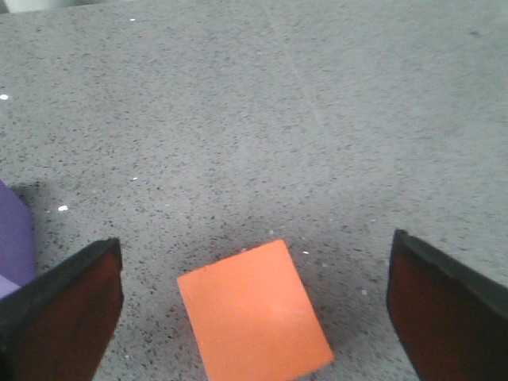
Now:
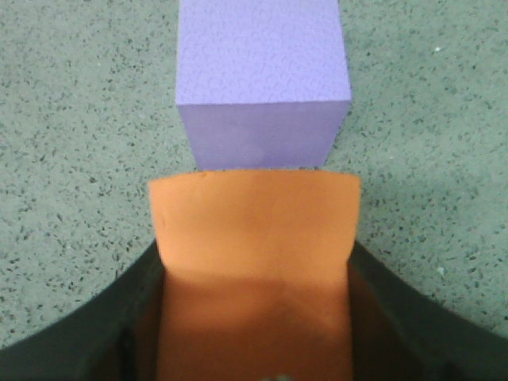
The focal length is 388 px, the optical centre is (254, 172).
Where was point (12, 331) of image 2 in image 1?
out of view
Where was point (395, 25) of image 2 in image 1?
[100, 166]
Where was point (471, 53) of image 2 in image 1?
[157, 178]
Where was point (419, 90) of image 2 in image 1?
[116, 216]
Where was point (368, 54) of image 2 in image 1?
[78, 194]
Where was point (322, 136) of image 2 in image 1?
[2, 286]
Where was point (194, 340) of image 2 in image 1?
out of view
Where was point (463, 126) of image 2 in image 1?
[148, 238]
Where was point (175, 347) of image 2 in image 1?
out of view
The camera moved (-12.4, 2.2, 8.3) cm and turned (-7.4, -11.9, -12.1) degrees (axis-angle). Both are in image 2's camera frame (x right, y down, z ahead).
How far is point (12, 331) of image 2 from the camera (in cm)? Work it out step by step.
Match in image 1: out of view, so can't triangulate
Estimated depth ≈ 16.0 cm
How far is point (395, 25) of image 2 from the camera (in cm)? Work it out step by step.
Match in image 1: (100, 166)
Lens distortion: small
Without the rotation = (100, 166) rotated by (7.4, 11.9, 12.1) degrees = (195, 95)
Parallax in x = 195 - 395 = -200 px
Pixels from centre = 195 - 254 = -59 px
Depth = (focal length * move right - pixels from centre * move ahead) / parallax = (388 * (-12.4) - (-59) * 8.3) / (-200) = (-4811.2 - (-489.7)) / (-200) = -4321.5 / (-200) = 21.6 cm
